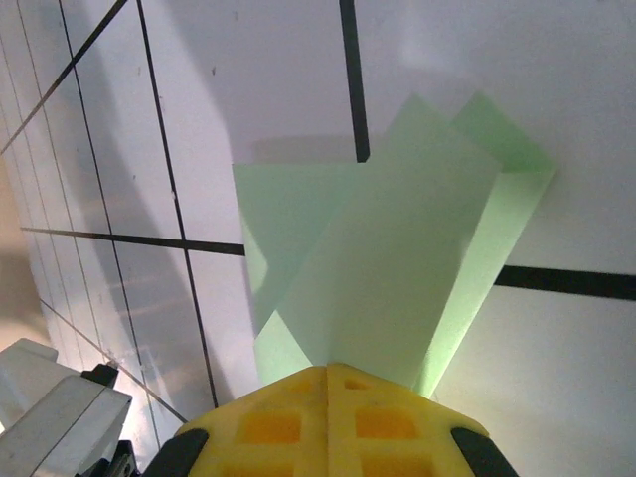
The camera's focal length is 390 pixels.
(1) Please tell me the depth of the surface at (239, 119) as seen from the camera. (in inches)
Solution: 4.6 in.
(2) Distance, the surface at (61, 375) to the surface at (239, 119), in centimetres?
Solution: 10.7 cm.
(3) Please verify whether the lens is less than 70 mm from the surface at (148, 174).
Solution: No.
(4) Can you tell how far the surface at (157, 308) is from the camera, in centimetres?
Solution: 20.4 cm.
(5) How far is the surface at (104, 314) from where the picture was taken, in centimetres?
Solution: 29.0 cm.
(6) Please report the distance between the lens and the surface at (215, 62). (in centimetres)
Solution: 11.9 cm.
